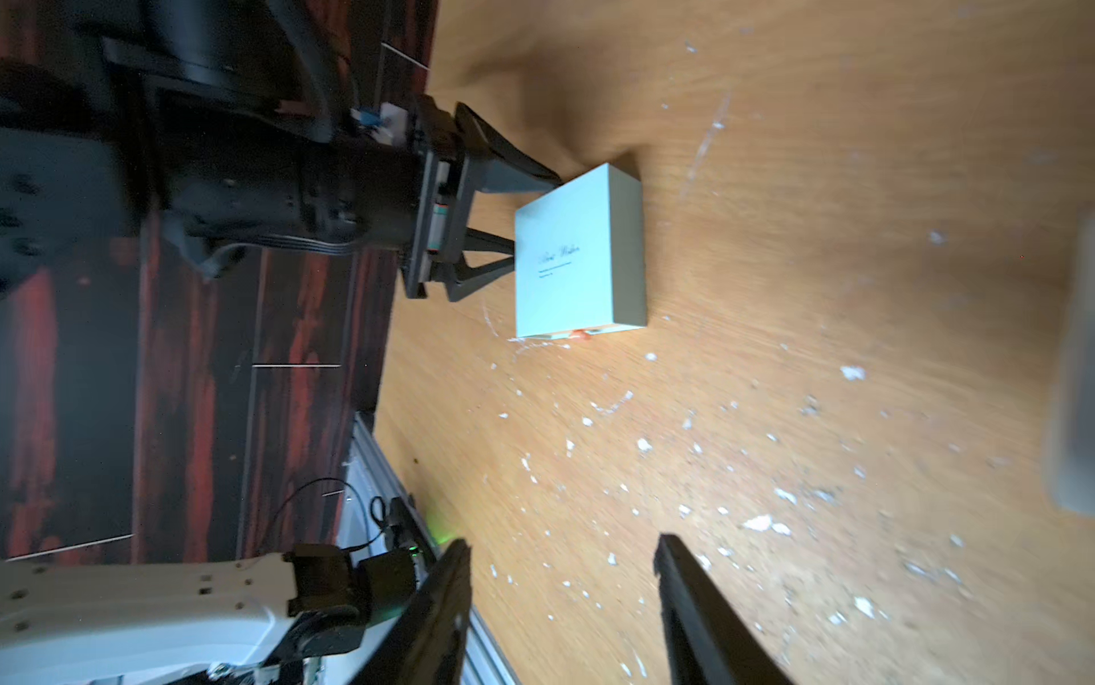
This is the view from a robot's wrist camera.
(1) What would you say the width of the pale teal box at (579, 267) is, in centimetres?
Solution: 9
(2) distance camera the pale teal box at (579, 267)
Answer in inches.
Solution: 9
